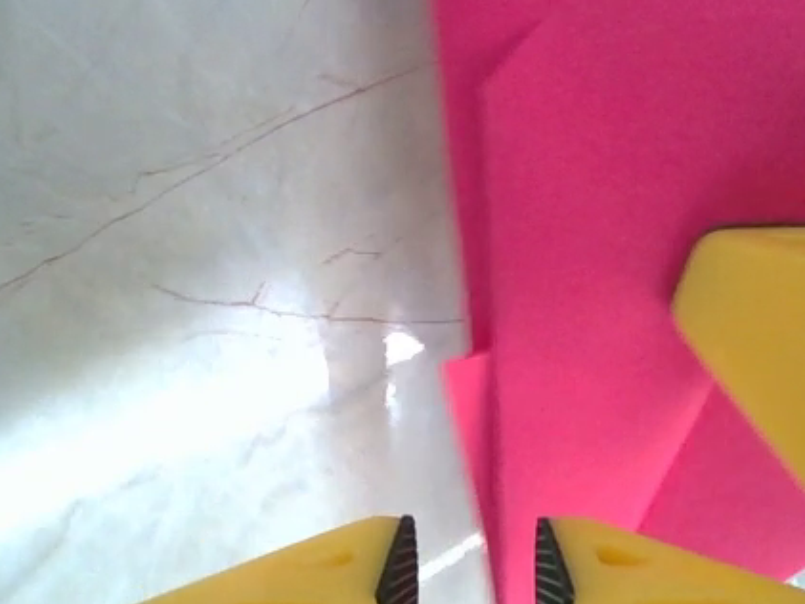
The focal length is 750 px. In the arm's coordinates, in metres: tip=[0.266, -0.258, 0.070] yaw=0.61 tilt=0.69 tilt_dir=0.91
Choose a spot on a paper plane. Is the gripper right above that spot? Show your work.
Paper plane: pixel (729, 58)
Where the gripper would land: (290, 408)
Error right in the picture ≈ 0.051 m
Error up in the picture ≈ 0.059 m
Picture right, in the arm's axes = (cos(yaw), sin(yaw)) = (cos(0.61), sin(0.61)) = (0.820, 0.573)
Picture up, in the arm's axes = (-sin(yaw), cos(yaw)) = (-0.573, 0.820)
Move = error right × picture right + error up × picture up = 0.051 × (0.820, 0.573) + 0.059 × (-0.573, 0.820) = (0.008, 0.078) m
Goal = tip + move = (0.266, -0.258) + (0.008, 0.078) = (0.274, -0.180) m
Distance to move = √(0.008² + 0.078²) = 0.078 m
Lined up (within 0.02 m)? 0.078 ≥ 0.02, so no
